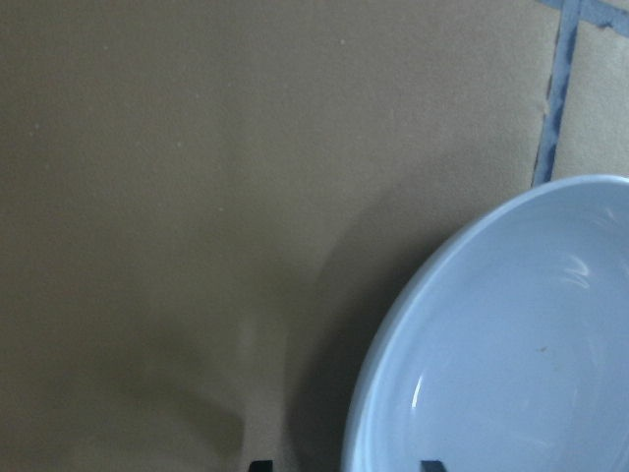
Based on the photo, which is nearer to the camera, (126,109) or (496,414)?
(126,109)

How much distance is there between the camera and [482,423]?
0.629 ft

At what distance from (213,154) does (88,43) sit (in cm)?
4.4

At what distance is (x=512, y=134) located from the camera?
0.596 feet

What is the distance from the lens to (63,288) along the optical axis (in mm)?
129

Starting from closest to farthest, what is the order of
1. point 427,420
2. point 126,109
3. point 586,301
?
point 126,109
point 427,420
point 586,301

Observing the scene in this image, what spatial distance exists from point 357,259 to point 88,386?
0.309 feet

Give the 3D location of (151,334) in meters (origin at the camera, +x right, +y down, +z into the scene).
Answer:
(-0.050, 0.029, 0.140)

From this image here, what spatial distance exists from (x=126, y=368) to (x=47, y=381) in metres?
0.02

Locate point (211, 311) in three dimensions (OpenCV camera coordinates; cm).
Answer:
(-3.3, 2.3, 14.6)

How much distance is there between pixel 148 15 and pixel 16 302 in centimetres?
8.8

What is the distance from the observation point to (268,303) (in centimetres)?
15.3

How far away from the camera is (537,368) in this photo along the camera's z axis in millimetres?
200

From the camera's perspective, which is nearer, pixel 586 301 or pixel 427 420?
pixel 427 420

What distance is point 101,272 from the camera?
13.2 centimetres

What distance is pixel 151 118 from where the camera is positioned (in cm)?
13.2

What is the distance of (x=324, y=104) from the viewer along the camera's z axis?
151 mm

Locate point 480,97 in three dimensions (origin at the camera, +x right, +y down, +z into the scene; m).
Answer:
(0.063, -0.053, 0.173)

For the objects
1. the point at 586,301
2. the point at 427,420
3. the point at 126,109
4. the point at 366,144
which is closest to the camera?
the point at 126,109

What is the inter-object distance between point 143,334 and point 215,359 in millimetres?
24

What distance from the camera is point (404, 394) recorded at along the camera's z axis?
17.3cm

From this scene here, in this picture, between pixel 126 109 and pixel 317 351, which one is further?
pixel 317 351

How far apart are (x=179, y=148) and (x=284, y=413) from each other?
0.315 ft
